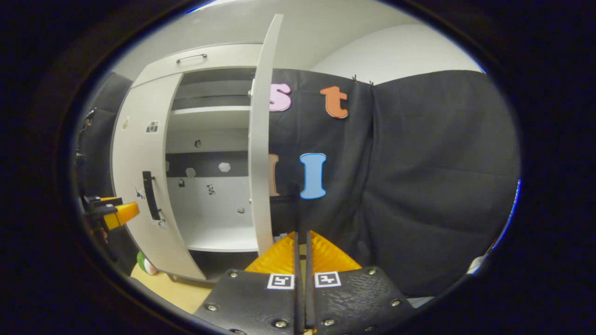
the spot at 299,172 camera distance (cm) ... 99.4
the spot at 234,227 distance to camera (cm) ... 57.6
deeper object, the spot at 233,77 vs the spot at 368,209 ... spot at 368,209
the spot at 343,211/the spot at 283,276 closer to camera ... spot at 283,276
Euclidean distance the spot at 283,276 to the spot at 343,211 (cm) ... 114.8
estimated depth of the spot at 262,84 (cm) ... 14.3
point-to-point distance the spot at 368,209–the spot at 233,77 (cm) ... 125.1
